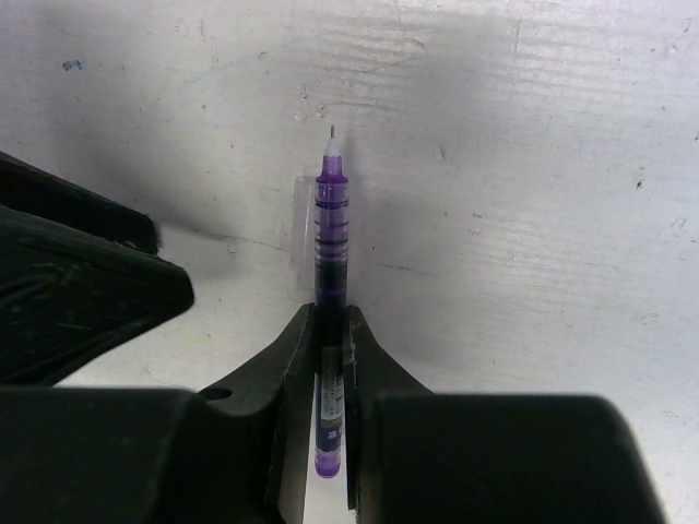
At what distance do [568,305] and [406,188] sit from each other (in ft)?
0.206

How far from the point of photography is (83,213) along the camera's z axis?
0.138 m

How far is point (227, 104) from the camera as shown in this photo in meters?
0.132

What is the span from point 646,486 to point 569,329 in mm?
117

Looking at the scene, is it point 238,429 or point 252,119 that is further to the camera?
point 252,119

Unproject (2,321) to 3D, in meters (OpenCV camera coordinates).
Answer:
(-0.077, 0.012, 0.094)

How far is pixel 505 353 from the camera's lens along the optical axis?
0.474 feet

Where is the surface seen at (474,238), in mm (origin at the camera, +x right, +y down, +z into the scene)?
(38, -9, 132)

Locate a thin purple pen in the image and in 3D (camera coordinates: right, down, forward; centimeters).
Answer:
(330, 218), at (-0.5, -1.4, 12.0)

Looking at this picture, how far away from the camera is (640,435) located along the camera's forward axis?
14.6 cm

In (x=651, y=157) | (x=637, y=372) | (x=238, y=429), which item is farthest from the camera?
(x=637, y=372)

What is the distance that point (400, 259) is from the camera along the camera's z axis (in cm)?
13.9

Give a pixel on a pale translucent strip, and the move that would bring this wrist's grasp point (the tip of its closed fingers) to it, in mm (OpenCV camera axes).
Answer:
(304, 235), offset (-9, -28, -6)

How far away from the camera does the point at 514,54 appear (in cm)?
11.1

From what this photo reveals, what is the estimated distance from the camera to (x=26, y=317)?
9.7cm

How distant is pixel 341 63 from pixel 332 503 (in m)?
0.177

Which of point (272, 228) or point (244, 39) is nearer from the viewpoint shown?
point (244, 39)

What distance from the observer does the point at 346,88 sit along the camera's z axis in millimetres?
123
